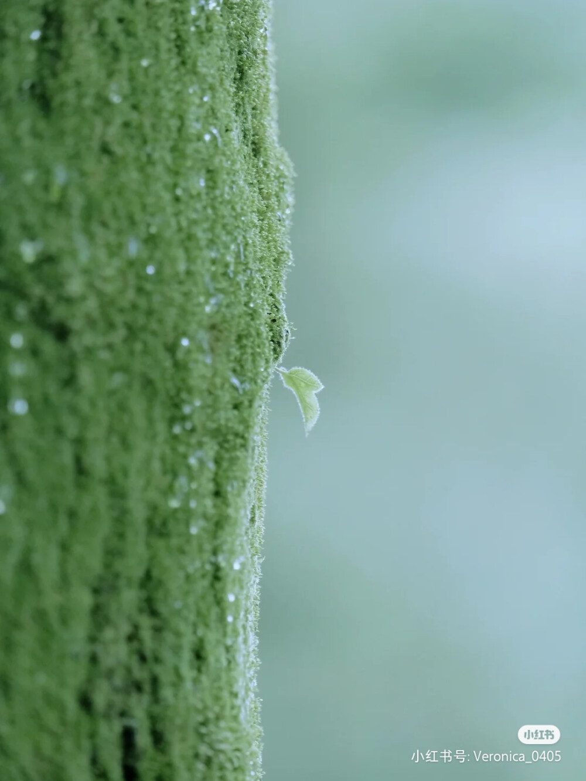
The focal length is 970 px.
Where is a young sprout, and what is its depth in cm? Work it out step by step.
Location: (303, 392)
Edges: (293, 367), (314, 424)
Apparent size = √((314 - 293)² + (424 - 367)²) = 61 px
Real size ≈ 1.4 cm
Depth = focal length · real size / apparent size = 970 · 1.4 / 61 = 22.3 cm
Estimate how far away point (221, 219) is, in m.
0.185
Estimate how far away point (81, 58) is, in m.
0.169
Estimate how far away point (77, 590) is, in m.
0.161
